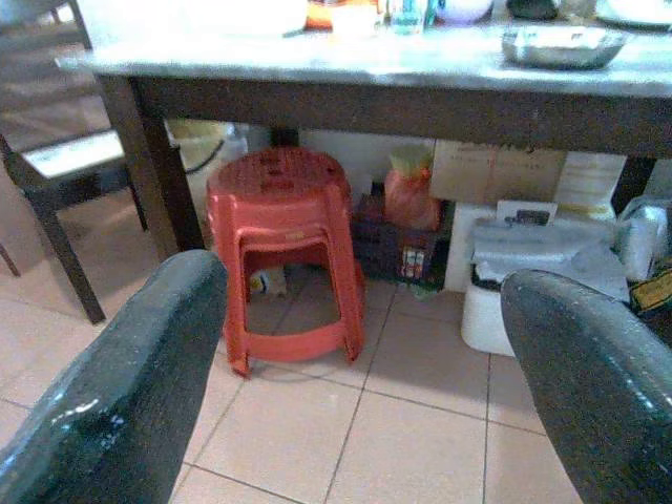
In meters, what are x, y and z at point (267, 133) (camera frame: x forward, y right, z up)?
(1.347, -0.232, 0.367)

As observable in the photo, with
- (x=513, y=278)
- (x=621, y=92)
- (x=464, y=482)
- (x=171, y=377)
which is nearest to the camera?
(x=171, y=377)

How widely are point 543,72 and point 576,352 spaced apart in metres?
0.535

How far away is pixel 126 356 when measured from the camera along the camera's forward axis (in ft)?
0.203

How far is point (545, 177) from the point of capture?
1047 millimetres

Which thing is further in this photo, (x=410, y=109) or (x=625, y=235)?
(x=625, y=235)

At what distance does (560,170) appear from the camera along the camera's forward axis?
3.389ft

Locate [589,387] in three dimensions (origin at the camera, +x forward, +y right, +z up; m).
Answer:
(0.070, 0.041, -0.023)

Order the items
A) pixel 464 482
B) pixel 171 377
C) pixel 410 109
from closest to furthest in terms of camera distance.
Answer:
pixel 171 377 → pixel 410 109 → pixel 464 482

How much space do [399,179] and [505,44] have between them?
669mm

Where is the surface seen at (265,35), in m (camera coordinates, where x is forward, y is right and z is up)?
(0.855, -0.152, 0.433)

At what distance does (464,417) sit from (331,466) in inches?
12.20

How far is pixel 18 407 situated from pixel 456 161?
1201 mm

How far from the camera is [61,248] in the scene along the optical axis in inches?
41.69

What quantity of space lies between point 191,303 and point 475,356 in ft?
3.571

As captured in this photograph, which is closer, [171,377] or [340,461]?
[171,377]

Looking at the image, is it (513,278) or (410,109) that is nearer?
(513,278)

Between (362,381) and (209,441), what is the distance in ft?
1.194

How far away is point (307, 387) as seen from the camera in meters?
1.005

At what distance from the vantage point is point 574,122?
545mm

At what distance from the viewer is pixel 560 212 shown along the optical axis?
1073mm

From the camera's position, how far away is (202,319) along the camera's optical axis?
8.2 cm

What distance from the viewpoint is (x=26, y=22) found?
1182mm
